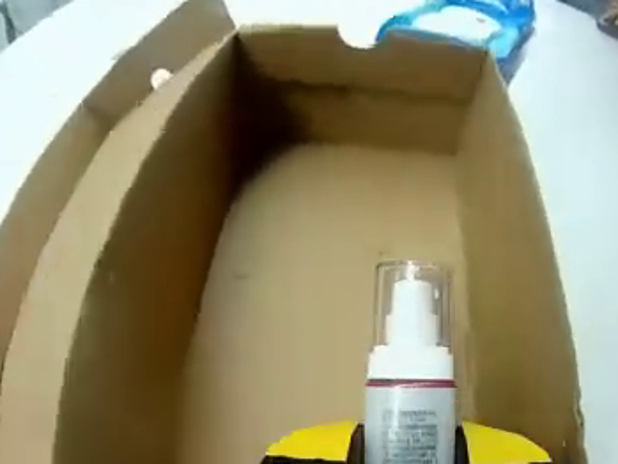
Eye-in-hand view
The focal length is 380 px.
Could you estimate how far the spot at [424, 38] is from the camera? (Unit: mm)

Approx. 186 mm.

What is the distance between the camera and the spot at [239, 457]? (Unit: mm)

Approx. 153 mm.

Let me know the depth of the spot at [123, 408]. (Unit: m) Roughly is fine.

Approx. 0.12 m.

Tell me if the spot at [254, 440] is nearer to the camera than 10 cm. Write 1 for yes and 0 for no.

0

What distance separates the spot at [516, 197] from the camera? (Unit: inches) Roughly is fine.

Approx. 6 in.

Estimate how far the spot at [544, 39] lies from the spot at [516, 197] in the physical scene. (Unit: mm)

Approx. 437 mm.

